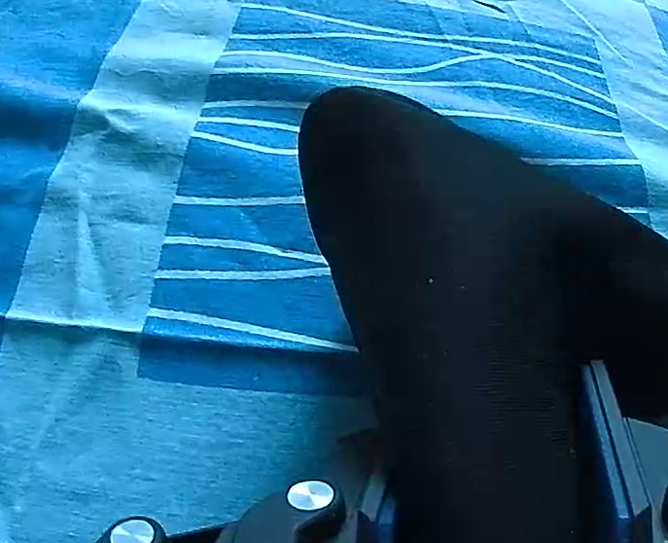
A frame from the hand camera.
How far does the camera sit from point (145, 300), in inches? roughly 5.6 inches
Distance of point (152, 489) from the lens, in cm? roughly 12.1 centimeters
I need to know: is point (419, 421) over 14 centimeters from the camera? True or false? false
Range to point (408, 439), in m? roughly 0.089 meters
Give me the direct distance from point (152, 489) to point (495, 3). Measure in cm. roughly 21.2 centimeters
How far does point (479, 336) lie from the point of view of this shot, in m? roughly 0.095 meters
